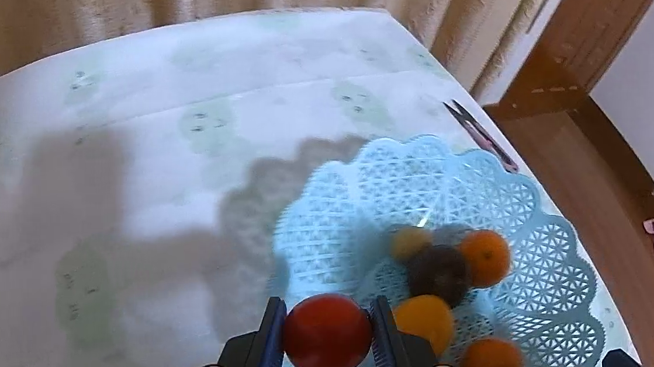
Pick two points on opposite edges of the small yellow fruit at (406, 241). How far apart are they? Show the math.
Physical size: about 2.7 cm
Edge pixels: (391, 253), (425, 229)
Apparent size = sqrt((425 - 391)^2 + (253 - 229)^2) = 42 px
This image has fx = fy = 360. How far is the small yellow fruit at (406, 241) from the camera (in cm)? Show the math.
Depth = focal length * physical size / apparent size = 360 * 2.7 / 42 = 23.1 cm
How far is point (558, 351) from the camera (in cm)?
19.1
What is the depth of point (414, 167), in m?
0.234
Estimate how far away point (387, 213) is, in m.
0.236
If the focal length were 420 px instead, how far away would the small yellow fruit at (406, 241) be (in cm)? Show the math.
Depth = focal length * physical size / apparent size = 420 * 2.7 / 42 = 27.0 cm
